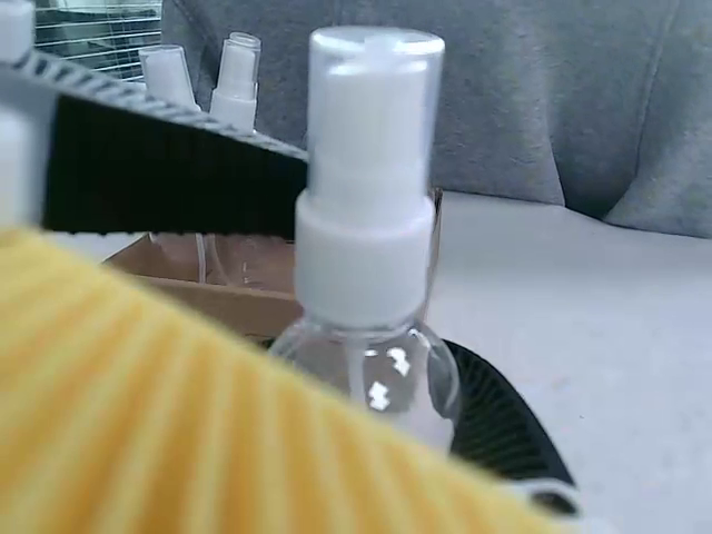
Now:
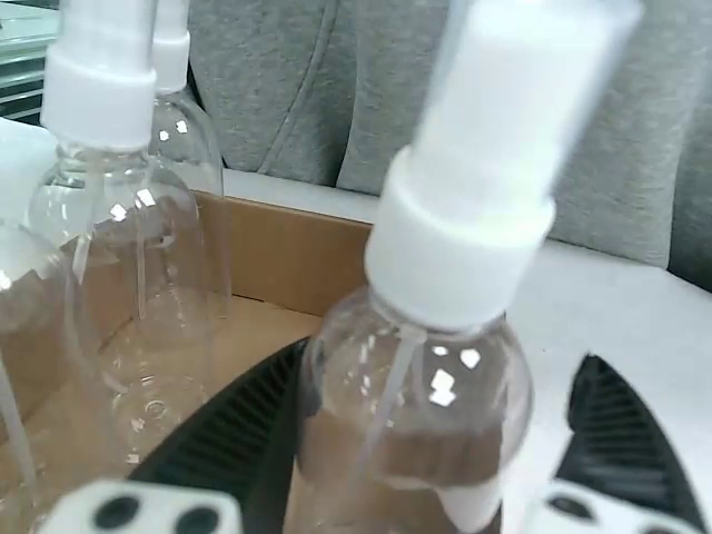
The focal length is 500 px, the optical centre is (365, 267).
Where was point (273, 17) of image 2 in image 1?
[286, 52]
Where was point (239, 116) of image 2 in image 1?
[266, 126]
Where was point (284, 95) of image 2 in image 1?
[297, 106]
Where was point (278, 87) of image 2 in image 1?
[293, 101]
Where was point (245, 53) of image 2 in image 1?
[268, 79]
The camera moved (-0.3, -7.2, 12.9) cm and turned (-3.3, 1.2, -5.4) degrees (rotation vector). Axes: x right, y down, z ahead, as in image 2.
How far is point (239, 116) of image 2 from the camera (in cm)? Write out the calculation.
Match in image 1: (266, 126)
Lens distortion: small
With the camera's turn undone = (266, 126) rotated by (3.3, -1.2, 5.4) degrees = (269, 84)
Disparity in y = 84 - 116 = -32 px
Pixels from centre = 84 - 267 = -183 px
Depth = (focal length * move down - pixels from centre * move ahead) / disparity = (500 * (-7.2) - (-183) * 12.9) / (-32) = (-3600 - (-2360.7)) / (-32) = -1239.3 / (-32) = 38.7 cm
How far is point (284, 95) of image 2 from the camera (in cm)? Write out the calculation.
Match in image 1: (297, 106)
Lens distortion: small
With the camera's turn undone = (297, 106) rotated by (3.3, -1.2, 5.4) degrees = (302, 67)
Disparity in y = 67 - 95 = -28 px
Pixels from centre = 67 - 267 = -200 px
Depth = (focal length * move down - pixels from centre * move ahead) / disparity = (500 * (-7.2) - (-200) * 12.9) / (-28) = (-3600 - (-2580)) / (-28) = -1020 / (-28) = 36.4 cm
